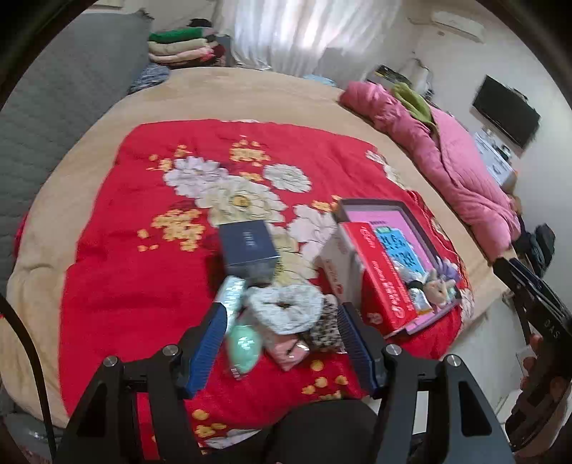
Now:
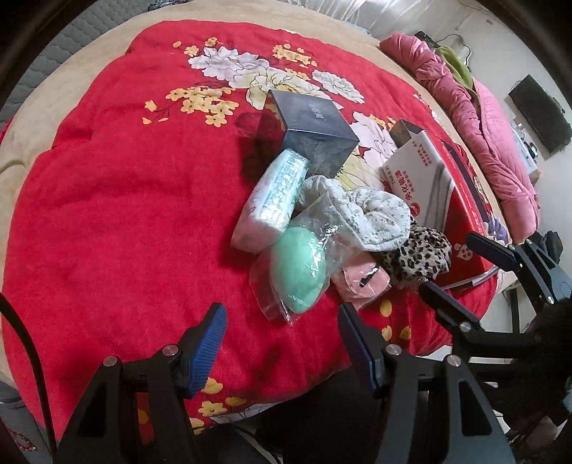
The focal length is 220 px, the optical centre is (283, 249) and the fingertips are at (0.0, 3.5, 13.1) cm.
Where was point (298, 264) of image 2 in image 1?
[238, 347]
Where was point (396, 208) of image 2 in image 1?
[309, 301]
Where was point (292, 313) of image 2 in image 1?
[241, 374]
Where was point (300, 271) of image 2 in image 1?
[240, 351]
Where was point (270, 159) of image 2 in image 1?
[221, 281]
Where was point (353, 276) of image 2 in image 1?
[281, 349]
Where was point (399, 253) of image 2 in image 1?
[309, 332]
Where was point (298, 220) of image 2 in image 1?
[241, 319]
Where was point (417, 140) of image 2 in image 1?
[337, 233]
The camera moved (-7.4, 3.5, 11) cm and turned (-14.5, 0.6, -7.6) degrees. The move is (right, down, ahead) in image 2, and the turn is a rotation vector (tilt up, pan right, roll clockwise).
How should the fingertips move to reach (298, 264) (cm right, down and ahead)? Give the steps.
In image 1: (238, 347)
Lens distortion: too large to triangulate
Estimated depth ≈ 14.1 cm
Right of the camera = (x − centre x) × depth / focal length = (298 − 283) × 14.1 / 220 = 1.0 cm
Down from the camera = (y − centre y) × depth / focal length = (264 − 249) × 14.1 / 220 = 1.0 cm
Offset = (right, down, depth) − fingertips = (1.0, 1.0, 14.1) − (0.0, 3.5, 13.1) = (1.0, -2.5, 1.0) cm
Between the fingers? no
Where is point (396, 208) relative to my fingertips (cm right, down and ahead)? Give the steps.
In image 1: (309, 301)
Lens distortion: too large to triangulate
Estimated depth ≈ 17.1 cm
Right of the camera ≈ 9.8 cm
Down from the camera ≈ -3.5 cm
Offset = (right, down, depth) − fingertips = (9.8, -3.5, 17.1) − (0.0, 3.5, 13.1) = (9.8, -7.0, 4.0) cm
Between the fingers? no
